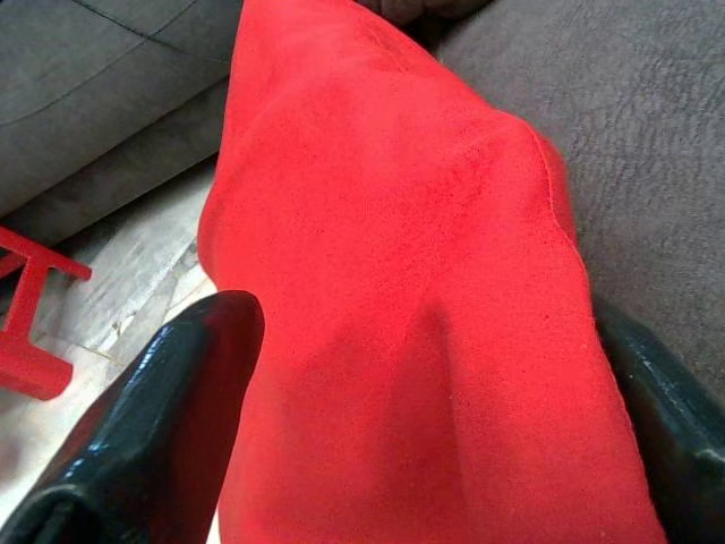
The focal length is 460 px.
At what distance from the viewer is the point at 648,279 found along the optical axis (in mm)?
114

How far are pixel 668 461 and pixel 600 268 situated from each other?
0.074 m

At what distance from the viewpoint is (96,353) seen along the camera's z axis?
2.909 ft

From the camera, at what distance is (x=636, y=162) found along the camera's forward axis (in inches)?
5.16

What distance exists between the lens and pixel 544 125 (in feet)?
0.525

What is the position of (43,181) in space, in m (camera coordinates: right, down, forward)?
(-0.619, -0.161, 0.890)

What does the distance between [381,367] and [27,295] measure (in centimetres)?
101.6

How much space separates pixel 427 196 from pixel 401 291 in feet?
0.084

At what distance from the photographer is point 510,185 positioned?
95 mm

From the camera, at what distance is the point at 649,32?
0.153 metres

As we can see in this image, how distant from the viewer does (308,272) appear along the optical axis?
0.152 m

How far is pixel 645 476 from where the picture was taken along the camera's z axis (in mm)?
63

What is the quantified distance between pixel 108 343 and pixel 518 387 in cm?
97.6

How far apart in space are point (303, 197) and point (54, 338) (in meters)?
1.043

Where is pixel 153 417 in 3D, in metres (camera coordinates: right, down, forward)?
(-0.028, 0.020, 0.061)

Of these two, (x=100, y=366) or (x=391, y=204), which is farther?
(x=100, y=366)

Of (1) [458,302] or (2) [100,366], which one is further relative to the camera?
(2) [100,366]

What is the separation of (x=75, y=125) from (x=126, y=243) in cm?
32.4

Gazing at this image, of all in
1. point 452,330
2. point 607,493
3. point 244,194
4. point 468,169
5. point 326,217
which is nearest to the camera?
point 607,493

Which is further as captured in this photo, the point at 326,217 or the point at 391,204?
the point at 326,217

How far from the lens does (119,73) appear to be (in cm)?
76.7

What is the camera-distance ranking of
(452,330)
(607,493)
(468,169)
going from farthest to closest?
(468,169) > (452,330) > (607,493)

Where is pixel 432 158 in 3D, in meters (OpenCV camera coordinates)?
(0.018, -0.028, 0.118)
